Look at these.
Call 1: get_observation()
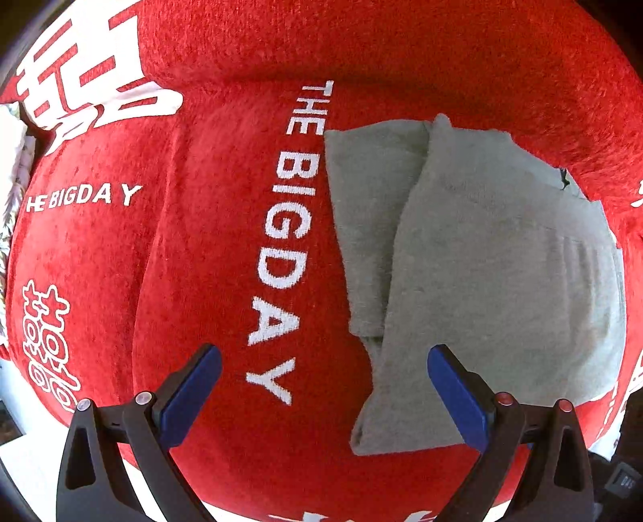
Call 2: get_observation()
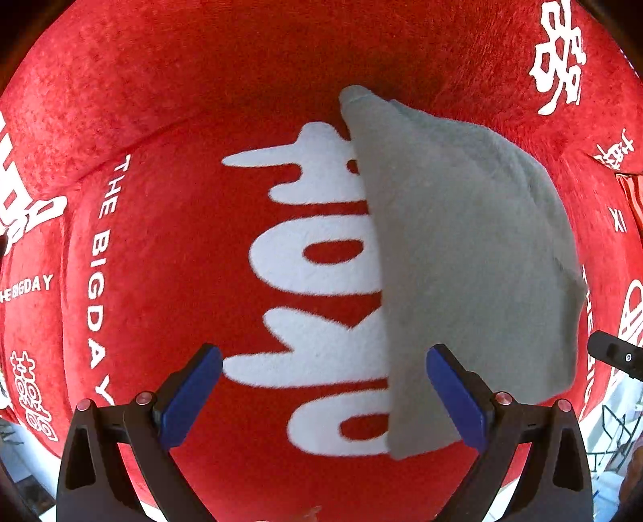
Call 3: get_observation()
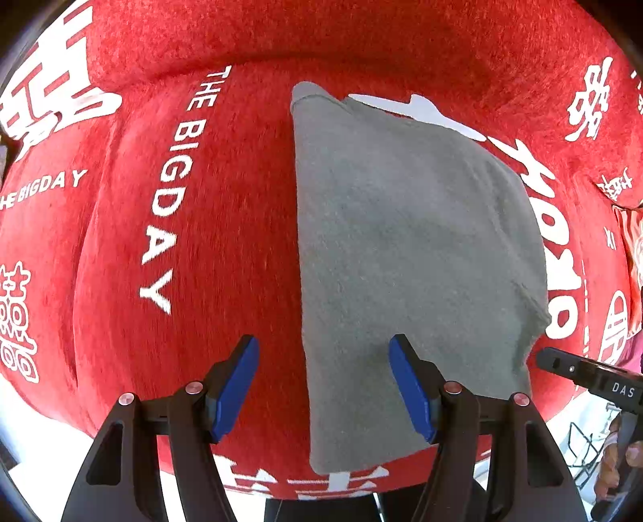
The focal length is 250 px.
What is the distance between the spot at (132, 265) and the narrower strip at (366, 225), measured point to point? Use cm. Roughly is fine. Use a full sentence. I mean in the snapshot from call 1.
Measured point to point, the spot at (132, 265) and the narrower strip at (366, 225) are 22 cm apart.

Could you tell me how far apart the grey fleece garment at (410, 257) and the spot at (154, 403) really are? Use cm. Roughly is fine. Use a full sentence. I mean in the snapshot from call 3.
As the crow flies, the grey fleece garment at (410, 257) to the spot at (154, 403) is 15 cm.

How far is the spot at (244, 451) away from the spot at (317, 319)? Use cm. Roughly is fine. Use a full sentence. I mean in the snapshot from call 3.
distance from the spot at (244, 451) to the spot at (317, 319) is roughly 14 cm

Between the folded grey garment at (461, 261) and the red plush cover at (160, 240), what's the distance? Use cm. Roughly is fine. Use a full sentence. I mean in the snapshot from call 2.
The vector from the folded grey garment at (461, 261) to the red plush cover at (160, 240) has a length of 25 cm.

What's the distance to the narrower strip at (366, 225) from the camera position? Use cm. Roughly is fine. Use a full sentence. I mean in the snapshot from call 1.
Along the camera's viewing axis, the narrower strip at (366, 225) is 16 cm out.

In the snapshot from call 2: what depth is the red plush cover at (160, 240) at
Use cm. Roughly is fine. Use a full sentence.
In camera coordinates, the red plush cover at (160, 240) has a depth of 19 cm.

